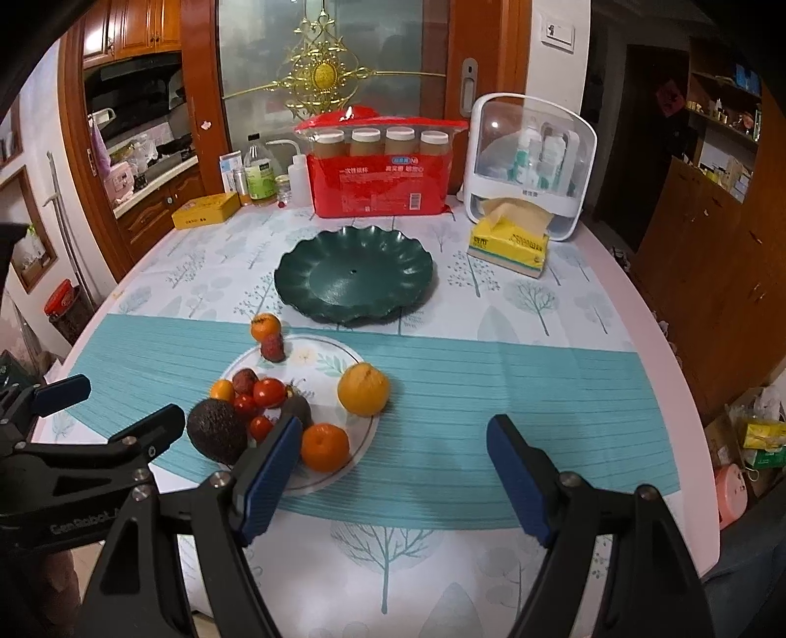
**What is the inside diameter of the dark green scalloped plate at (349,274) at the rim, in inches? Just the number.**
8.7

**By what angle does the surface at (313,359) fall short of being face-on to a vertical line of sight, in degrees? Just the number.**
1

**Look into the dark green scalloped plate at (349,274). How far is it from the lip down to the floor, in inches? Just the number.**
0.7

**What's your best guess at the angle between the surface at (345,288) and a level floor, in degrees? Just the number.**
2

